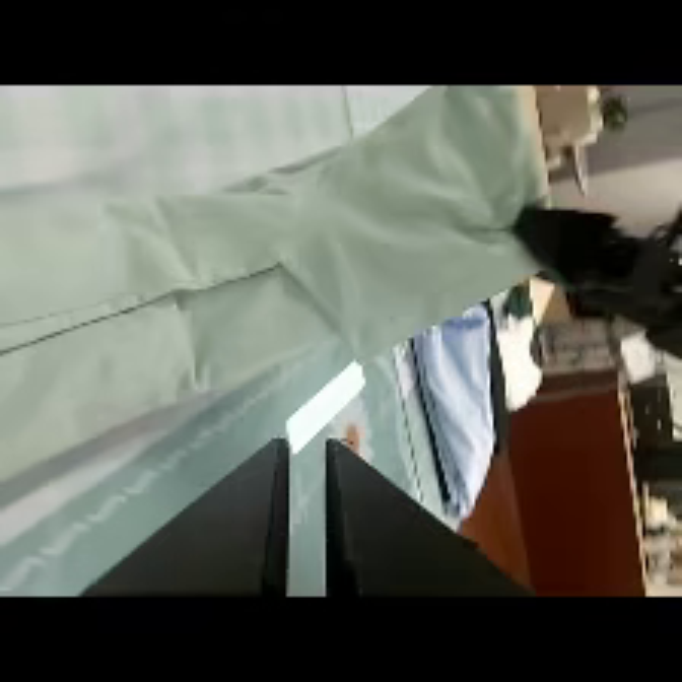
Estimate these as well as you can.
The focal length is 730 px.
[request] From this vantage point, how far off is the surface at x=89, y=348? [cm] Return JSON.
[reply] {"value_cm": 42.0}
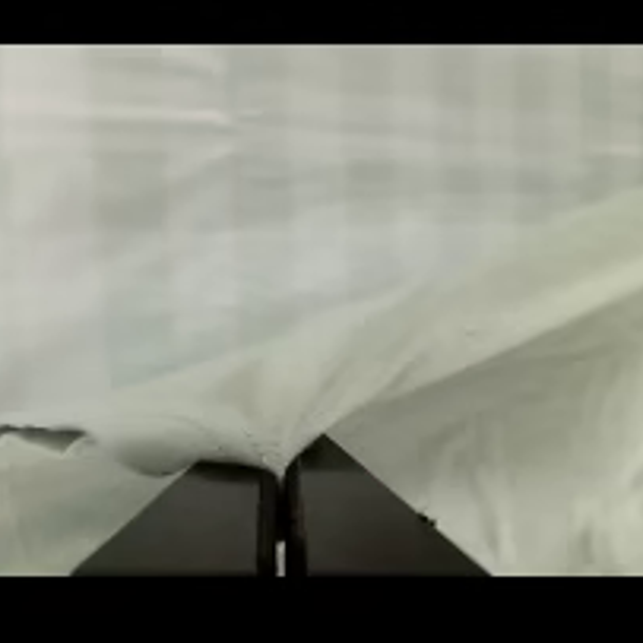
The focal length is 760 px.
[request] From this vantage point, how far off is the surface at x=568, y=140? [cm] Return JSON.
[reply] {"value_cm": 58.3}
